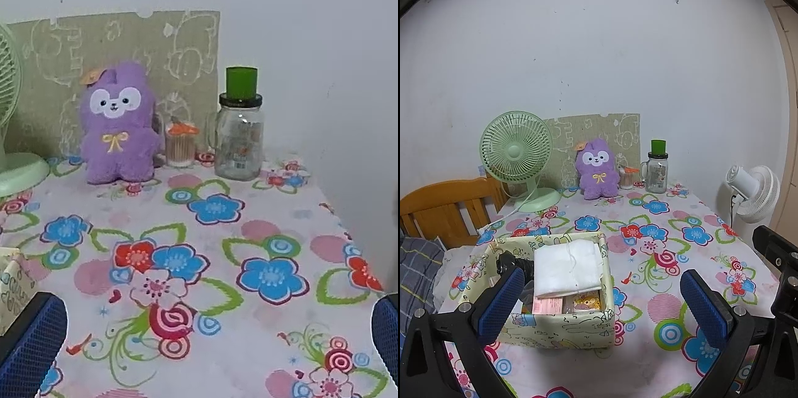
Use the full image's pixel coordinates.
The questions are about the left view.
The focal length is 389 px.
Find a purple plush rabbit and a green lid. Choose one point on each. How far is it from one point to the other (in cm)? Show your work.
Purple plush rabbit: pixel (118, 122), depth ≈ 63.3 cm
Green lid: pixel (241, 82), depth ≈ 60.5 cm
Difference across the image ≈ 21.3 cm
Depth difference = 63.3 - 60.5 = 2.8 cm
Straight-line distance = √(difference across the image² + depth difference²) = √(21.3² + 2.8²) = 21.5 cm
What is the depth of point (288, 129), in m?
0.788
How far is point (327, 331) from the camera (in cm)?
35.2
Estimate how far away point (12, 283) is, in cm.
27.5
